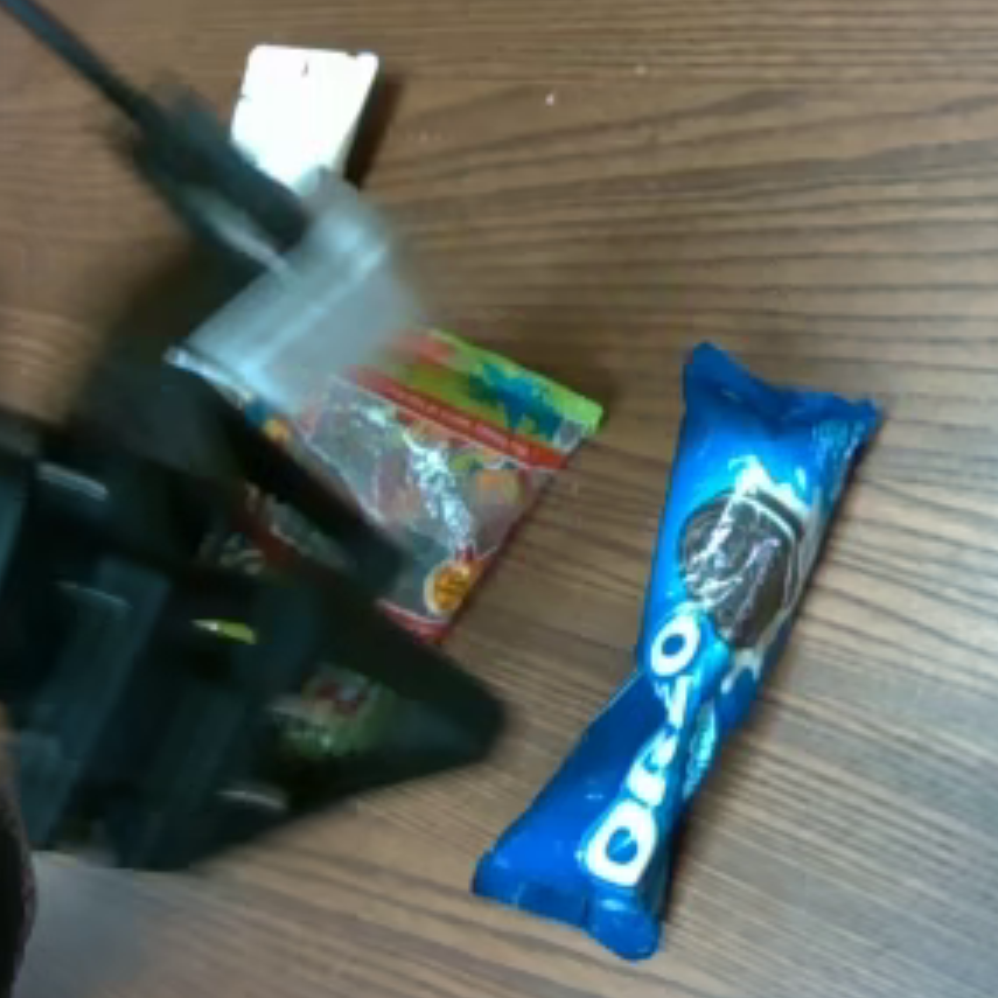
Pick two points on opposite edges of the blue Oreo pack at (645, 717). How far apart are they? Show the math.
Physical span ~ 17.5 cm
Opposite edges: (561, 919), (783, 389)
Span in the image = sqrt((783 - 561)**2 + (919 - 389)**2) = 575 px
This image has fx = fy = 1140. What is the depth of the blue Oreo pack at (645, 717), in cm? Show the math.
Distance from the camera = focal length * physical span / span in the image = 1140 * 17.5 / 575 = 34.7 cm
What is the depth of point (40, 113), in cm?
60.6
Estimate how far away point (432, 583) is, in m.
0.398
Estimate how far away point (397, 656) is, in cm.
23.0
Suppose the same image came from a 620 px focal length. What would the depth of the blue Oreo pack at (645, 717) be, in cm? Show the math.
Distance from the camera = focal length * physical span / span in the image = 620 * 17.5 / 575 = 18.9 cm
